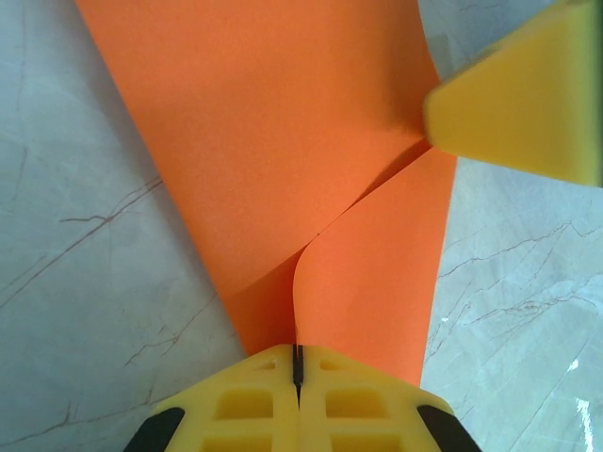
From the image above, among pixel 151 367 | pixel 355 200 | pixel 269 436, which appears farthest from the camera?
pixel 355 200

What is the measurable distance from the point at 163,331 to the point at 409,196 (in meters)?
0.08

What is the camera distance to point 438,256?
12.3 cm

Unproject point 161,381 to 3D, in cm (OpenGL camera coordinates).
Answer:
(-2.9, -3.3, -7.9)

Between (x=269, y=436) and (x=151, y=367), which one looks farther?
(x=151, y=367)

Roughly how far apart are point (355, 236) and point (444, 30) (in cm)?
7.7

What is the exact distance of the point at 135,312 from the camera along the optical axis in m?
0.08

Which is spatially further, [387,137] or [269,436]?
[387,137]

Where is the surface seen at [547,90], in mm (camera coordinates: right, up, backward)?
(51, 27, -74)

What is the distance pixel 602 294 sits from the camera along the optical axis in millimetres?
201

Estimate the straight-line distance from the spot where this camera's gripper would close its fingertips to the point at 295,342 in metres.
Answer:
0.006

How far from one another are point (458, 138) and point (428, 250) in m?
0.04

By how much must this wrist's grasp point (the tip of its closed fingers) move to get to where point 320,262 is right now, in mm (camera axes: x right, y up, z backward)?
(6, 26, -3)

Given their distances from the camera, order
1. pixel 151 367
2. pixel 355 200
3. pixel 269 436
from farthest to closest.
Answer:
pixel 355 200 > pixel 151 367 > pixel 269 436

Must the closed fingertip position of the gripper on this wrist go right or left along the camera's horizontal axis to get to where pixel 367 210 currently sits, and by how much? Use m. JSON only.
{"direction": "right", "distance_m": 0.019}

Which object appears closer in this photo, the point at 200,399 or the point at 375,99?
the point at 200,399

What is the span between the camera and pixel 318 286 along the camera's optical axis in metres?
0.10

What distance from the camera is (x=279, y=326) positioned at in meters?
0.09

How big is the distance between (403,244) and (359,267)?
0.061 feet

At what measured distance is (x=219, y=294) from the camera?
3.31 inches

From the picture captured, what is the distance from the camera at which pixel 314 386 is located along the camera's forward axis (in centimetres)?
6.8

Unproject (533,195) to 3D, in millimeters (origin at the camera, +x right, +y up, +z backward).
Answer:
(101, 14, -156)

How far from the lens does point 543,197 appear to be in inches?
6.31

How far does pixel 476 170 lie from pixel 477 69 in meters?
0.06

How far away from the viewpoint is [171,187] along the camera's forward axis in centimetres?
7.7

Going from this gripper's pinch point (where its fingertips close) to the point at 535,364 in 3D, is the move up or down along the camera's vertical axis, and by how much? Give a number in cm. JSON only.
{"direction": "down", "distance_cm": 2.7}
